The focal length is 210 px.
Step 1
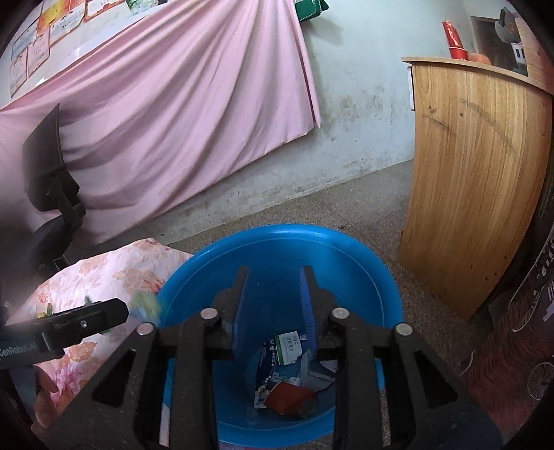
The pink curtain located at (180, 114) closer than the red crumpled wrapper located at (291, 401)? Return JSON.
{"result": false}
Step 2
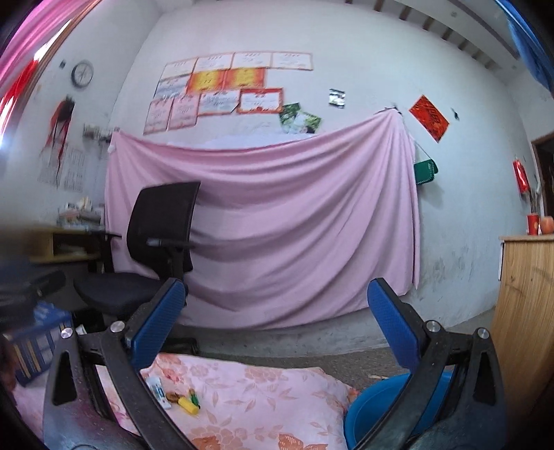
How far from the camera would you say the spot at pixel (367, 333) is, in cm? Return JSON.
{"result_cm": 105.7}
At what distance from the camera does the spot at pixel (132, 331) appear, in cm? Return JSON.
{"result_cm": 6.1}
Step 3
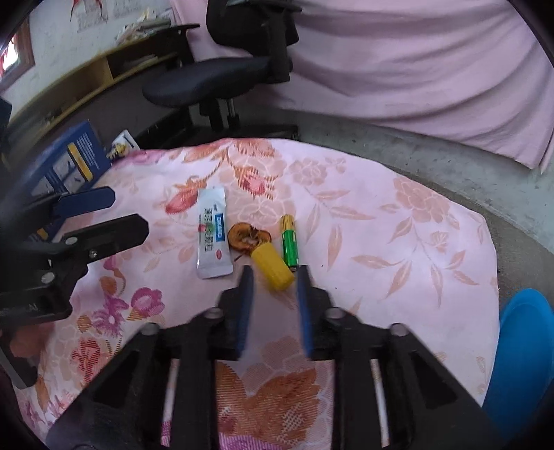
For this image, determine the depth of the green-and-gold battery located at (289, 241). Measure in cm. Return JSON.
{"result_cm": 14.6}
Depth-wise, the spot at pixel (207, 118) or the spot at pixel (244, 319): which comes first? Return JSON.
{"result": "spot at pixel (244, 319)"}
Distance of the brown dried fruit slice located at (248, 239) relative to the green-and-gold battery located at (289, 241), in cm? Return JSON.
{"result_cm": 2.9}
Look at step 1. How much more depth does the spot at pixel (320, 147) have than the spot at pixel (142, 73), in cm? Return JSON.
{"result_cm": 52.4}
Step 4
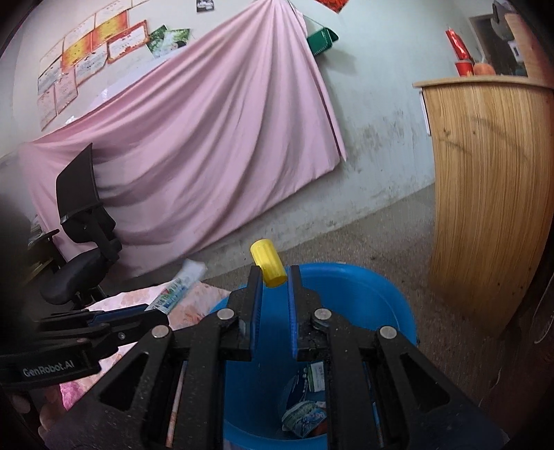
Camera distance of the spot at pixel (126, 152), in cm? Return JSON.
{"result_cm": 85.9}
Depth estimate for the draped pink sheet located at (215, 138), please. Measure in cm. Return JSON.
{"result_cm": 94.0}
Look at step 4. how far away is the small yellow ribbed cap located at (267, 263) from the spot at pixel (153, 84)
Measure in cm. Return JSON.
{"result_cm": 111.3}
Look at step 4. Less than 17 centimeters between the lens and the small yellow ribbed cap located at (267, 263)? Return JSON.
{"result": true}
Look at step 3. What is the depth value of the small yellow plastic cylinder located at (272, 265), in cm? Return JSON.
{"result_cm": 12.7}
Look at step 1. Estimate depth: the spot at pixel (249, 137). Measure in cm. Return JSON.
{"result_cm": 94.3}
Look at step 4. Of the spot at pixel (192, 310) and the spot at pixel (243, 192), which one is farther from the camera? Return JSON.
{"result": "spot at pixel (243, 192)"}
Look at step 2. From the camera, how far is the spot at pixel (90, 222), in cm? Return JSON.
{"result_cm": 91.0}
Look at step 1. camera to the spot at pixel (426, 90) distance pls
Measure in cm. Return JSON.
{"result_cm": 35.3}
